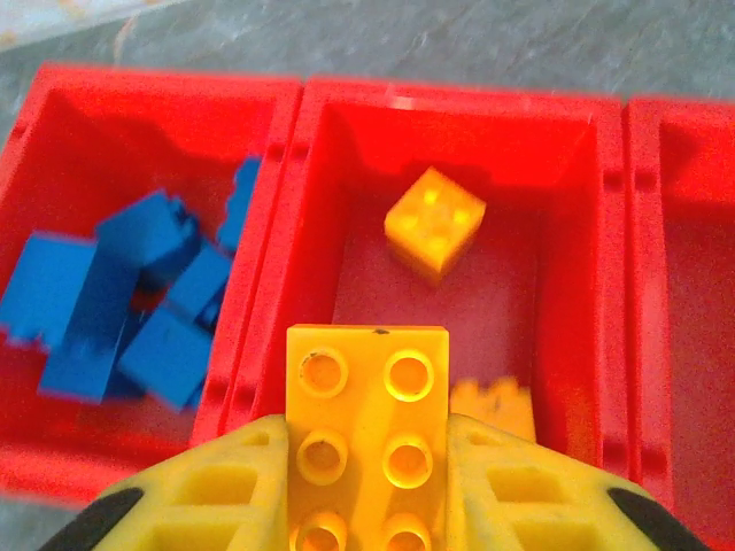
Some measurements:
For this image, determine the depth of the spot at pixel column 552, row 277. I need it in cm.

19.4 centimeters.

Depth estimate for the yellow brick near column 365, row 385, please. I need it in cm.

8.5 centimeters.

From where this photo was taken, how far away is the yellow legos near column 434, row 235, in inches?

7.6 inches.

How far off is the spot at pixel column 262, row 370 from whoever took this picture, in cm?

14.4 centimeters.

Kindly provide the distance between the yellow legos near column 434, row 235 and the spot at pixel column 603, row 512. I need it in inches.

5.6 inches.

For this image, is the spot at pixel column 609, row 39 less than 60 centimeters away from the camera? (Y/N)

Y.

